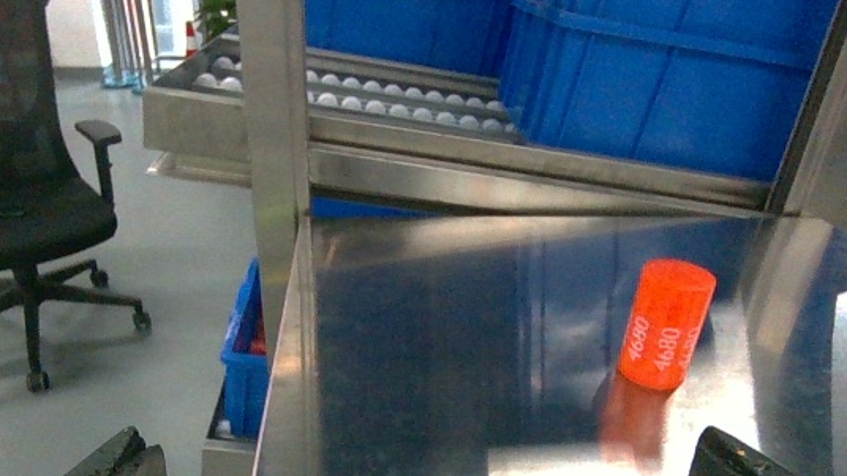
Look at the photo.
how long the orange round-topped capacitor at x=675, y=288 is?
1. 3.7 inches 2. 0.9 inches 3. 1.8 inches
1.
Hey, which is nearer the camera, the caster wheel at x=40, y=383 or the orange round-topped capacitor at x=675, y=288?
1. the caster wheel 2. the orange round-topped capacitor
2.
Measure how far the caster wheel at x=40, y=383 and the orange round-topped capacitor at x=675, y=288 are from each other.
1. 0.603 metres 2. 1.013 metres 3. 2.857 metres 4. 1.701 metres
4.
